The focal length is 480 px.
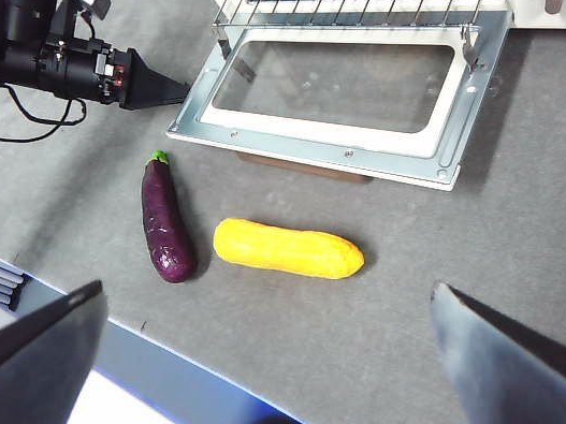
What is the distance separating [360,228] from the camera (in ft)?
1.344

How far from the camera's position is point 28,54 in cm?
45.0

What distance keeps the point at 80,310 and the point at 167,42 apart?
1.944 ft

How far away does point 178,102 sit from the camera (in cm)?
56.3

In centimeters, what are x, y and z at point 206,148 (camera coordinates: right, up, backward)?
(-8.3, 6.9, -52.3)

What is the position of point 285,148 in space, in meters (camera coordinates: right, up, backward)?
(0.002, 0.056, -0.422)

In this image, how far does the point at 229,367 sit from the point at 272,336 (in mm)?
44

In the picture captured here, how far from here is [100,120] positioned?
2.039ft

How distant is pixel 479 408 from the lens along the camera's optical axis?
4.36 inches

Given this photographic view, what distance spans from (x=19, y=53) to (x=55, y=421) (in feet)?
1.445

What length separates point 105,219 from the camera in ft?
1.767

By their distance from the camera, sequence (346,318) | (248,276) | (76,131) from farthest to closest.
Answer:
(76,131) → (248,276) → (346,318)

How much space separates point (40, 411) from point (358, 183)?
1.173ft

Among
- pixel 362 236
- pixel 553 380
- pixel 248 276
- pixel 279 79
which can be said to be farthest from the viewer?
pixel 279 79

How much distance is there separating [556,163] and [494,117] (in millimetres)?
62

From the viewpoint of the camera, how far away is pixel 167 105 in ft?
1.904

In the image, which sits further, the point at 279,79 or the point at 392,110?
the point at 279,79

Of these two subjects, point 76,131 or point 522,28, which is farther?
point 76,131

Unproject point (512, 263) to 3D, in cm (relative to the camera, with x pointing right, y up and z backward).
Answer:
(16.2, -3.6, -35.0)

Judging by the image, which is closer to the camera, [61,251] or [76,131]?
[61,251]

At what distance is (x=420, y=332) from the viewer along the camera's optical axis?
13.97 inches

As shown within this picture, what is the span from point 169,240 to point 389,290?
0.200 m

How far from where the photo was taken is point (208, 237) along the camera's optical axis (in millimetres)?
470
